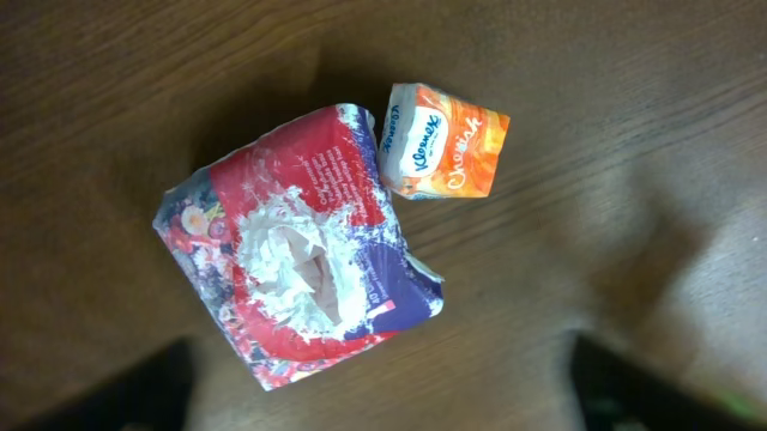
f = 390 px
**Question:** If the image were mirrored left-to-right, which side would the small orange tissue pack at 442,143 be on relative to the red-and-purple packet at 301,258, right or left?
A) right
B) left
**Answer:** B

**Question:** If a robot correctly reported which side of the red-and-purple packet at 301,258 the small orange tissue pack at 442,143 is on, what did it report, right or left?
A) right
B) left
**Answer:** A

